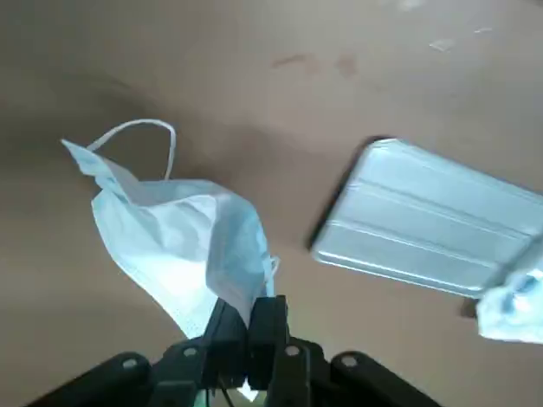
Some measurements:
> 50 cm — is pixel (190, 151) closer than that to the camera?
Yes.
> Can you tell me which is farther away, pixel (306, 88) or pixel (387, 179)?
Pixel (387, 179) is more distant.
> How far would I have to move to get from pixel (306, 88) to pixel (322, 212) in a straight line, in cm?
Just about 12.2 cm.
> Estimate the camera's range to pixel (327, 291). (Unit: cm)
It's roughly 39.6 cm from the lens.
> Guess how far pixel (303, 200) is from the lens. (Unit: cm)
I'd say 32.2 cm.
